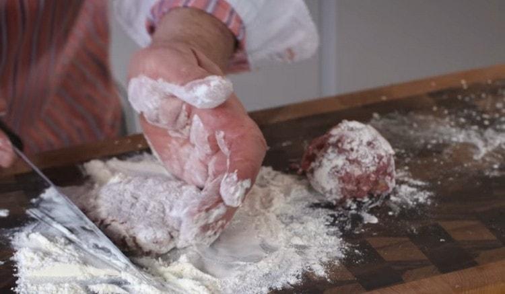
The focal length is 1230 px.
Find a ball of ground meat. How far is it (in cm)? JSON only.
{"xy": [350, 162], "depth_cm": 99.1}
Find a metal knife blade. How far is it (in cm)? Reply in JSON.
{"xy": [83, 229], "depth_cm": 93.9}
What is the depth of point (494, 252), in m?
0.922
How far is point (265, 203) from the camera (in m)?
0.996
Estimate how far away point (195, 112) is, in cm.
94.1
